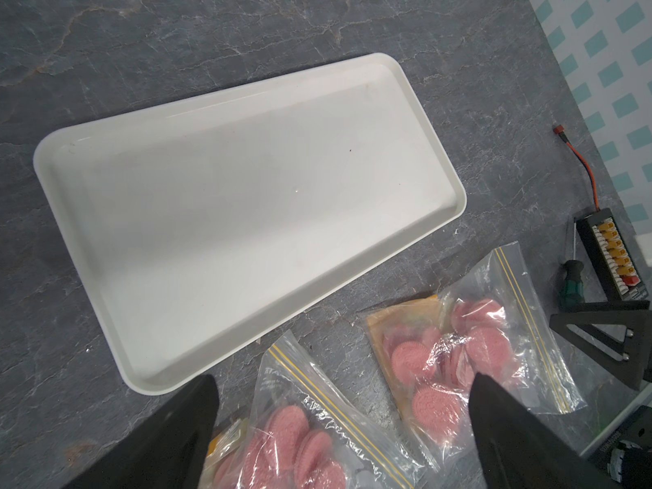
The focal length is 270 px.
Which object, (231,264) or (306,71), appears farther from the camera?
(306,71)

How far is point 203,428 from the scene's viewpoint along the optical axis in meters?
0.093

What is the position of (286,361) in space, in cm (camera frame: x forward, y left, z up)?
(24.0, 3.3, -9.4)

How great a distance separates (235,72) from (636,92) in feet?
2.148

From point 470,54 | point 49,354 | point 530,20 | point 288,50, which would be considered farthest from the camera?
point 530,20

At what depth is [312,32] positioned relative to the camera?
355 mm

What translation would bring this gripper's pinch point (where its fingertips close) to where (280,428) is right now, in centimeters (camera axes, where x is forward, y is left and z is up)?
(14.5, 4.4, -9.9)

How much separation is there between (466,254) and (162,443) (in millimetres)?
363

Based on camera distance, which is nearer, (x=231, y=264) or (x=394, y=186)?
(x=231, y=264)

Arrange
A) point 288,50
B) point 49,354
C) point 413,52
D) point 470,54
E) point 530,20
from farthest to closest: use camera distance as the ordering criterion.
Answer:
point 530,20, point 470,54, point 413,52, point 288,50, point 49,354

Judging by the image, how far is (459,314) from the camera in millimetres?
318

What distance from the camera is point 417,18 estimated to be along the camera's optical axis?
0.412m

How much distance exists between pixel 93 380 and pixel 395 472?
0.268m

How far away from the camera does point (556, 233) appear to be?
0.403 m

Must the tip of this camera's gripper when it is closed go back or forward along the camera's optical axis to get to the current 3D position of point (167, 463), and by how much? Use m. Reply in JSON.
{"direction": "back", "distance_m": 0.018}

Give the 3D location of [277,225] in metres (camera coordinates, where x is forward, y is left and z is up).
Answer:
(0.291, 0.050, 0.019)

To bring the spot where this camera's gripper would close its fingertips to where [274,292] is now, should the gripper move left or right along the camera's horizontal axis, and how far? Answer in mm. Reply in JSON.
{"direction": "left", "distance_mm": 55}

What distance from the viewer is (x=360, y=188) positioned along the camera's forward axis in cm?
32.4

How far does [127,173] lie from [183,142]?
0.057 m

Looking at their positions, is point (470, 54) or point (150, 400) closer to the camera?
point (150, 400)

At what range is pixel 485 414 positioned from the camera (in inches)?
3.33

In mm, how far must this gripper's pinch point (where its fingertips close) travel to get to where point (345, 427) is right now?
185

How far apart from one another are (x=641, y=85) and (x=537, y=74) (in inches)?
6.36

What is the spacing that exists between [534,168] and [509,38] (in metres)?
0.240

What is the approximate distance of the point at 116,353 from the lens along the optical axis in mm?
220

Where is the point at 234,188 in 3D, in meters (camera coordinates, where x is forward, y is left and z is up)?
(0.286, 0.093, 0.055)

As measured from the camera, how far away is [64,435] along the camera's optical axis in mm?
225
